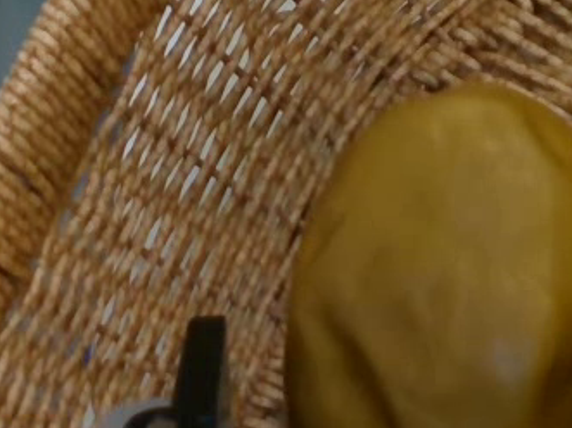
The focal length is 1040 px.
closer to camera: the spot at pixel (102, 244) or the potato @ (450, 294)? the potato @ (450, 294)
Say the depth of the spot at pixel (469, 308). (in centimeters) 16.9 cm
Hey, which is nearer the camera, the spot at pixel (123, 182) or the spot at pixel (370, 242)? the spot at pixel (370, 242)
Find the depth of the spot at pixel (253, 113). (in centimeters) 23.8 cm
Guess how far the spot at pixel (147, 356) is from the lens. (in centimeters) 22.9 cm
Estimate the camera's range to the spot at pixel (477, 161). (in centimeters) 17.4 cm
